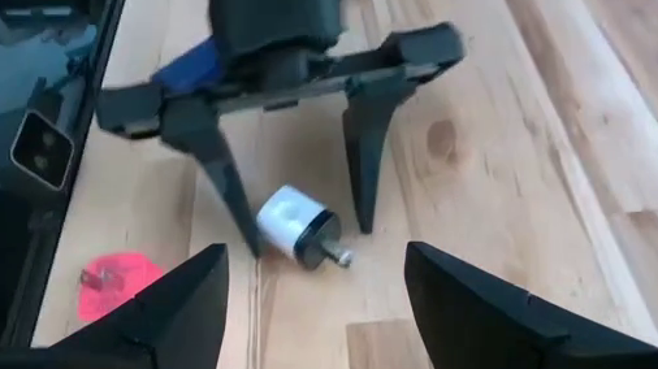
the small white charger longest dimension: 5.3 cm
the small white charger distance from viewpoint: 20.8 cm
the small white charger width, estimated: 2.8 cm
